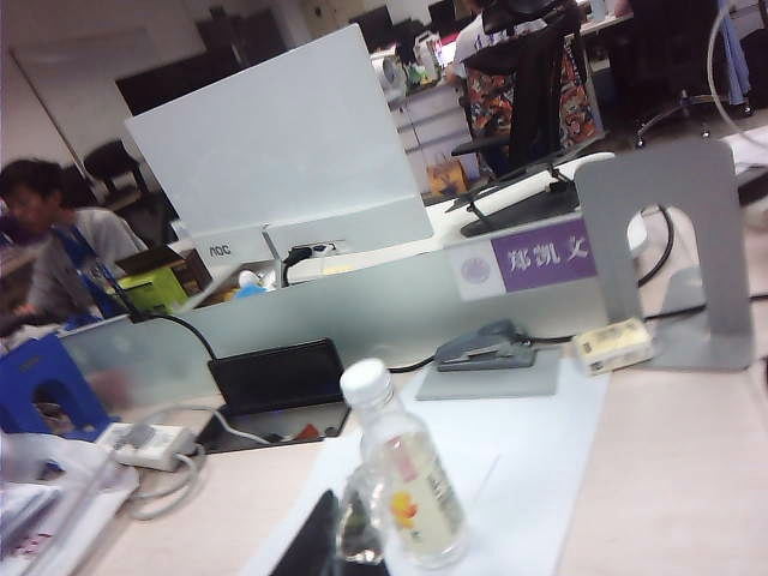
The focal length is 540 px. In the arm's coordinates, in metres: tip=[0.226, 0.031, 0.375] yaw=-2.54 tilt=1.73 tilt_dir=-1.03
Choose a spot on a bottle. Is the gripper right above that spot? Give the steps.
Bottle: at (402, 481)
Spot straight below the gripper: below the image
Error right in the image ≈ -0.076 m
Error up in the image ≈ 0.284 m
Image right, in the arm's axes = (cos(yaw), sin(yaw)) = (cos(-2.54), sin(-2.54)) = (-0.824, -0.566)
Image up, in the arm's axes = (-sin(yaw), cos(yaw)) = (0.566, -0.824)
Move = error right * image right + error up * image up = -0.076 * (-0.824, -0.566) + 0.284 * (0.566, -0.824) = (0.223, -0.191) m
New position = tip + move = (0.226, 0.031) + (0.223, -0.191) = (0.449, -0.160) m
Distance to move = sqrt(0.223^2 + (-0.191)^2) = 0.294 m
Lined up (within 0.02 m)? 0.294 >= 0.02, so no
